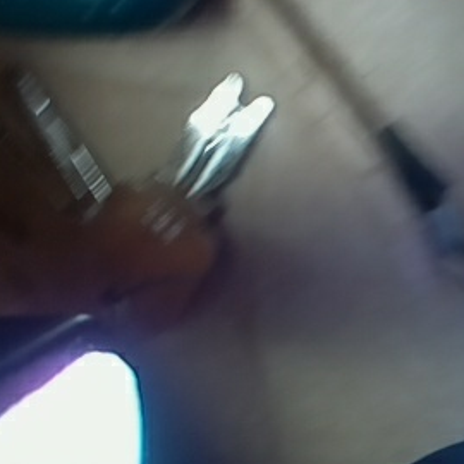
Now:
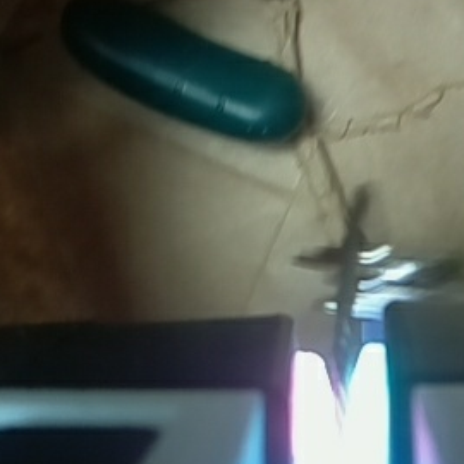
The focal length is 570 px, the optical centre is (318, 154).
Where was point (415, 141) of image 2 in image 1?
out of view
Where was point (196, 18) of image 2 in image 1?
out of view
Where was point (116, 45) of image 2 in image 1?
out of view
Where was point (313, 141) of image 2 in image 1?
out of view
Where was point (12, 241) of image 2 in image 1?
out of view
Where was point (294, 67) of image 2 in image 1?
out of view
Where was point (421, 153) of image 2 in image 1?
out of view
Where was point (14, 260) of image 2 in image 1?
out of view
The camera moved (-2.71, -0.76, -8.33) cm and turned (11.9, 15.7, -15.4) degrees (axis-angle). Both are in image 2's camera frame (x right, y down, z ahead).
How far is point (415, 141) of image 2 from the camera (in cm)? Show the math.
Match in image 1: out of view, so can't triangulate
Estimated depth ≈ 17.1 cm
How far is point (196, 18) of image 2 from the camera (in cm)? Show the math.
Match in image 1: out of view, so can't triangulate
Estimated depth ≈ 17.2 cm
